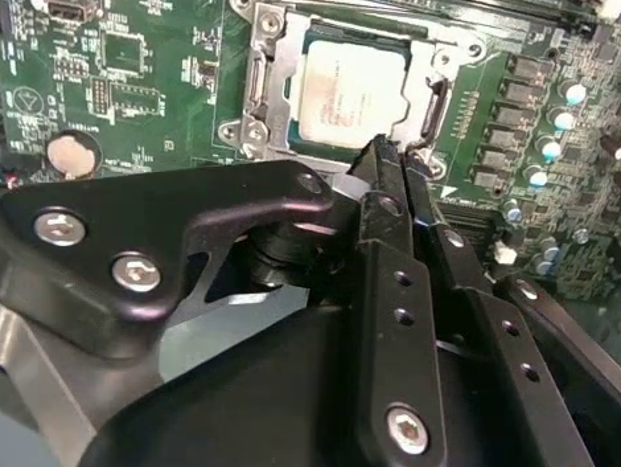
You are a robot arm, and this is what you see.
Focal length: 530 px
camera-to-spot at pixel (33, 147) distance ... 24.0 cm.
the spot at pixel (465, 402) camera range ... 8.0 cm.
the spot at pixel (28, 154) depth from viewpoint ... 24.2 cm.
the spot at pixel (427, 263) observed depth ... 11.6 cm.
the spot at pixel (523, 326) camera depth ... 9.4 cm.
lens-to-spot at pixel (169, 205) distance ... 8.5 cm.
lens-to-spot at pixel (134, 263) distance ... 7.3 cm.
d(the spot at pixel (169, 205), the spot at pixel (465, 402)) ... 5.5 cm.
